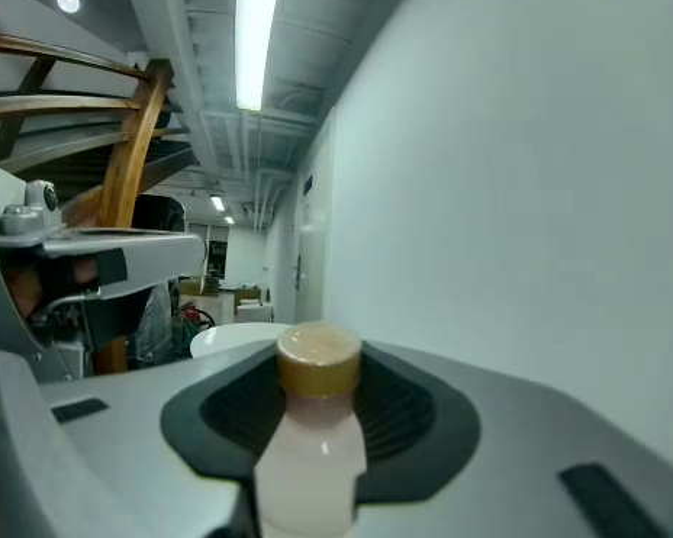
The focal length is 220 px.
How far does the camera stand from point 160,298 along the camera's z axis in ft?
4.080

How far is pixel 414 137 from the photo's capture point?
19.32 inches

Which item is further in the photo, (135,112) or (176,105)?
(176,105)

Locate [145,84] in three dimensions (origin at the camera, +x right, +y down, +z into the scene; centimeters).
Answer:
(-99.2, -91.2, 64.2)

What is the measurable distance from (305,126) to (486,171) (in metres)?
1.547

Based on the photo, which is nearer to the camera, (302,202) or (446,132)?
(446,132)

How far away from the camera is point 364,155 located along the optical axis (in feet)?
2.441

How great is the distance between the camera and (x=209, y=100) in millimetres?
1207

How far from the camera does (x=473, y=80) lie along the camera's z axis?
299mm

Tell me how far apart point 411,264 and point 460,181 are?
22.7cm

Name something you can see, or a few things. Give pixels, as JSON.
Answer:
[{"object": "round tan cap", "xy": [321, 360]}, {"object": "small bottle", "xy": [311, 467]}]

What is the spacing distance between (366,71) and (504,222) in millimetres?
852

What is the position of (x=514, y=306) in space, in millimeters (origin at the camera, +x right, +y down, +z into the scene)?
(273, 67, 293)

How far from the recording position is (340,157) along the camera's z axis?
3.227 feet

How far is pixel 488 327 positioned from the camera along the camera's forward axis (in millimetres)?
336

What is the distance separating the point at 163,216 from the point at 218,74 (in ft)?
4.218

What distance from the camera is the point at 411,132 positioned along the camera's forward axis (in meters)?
0.498
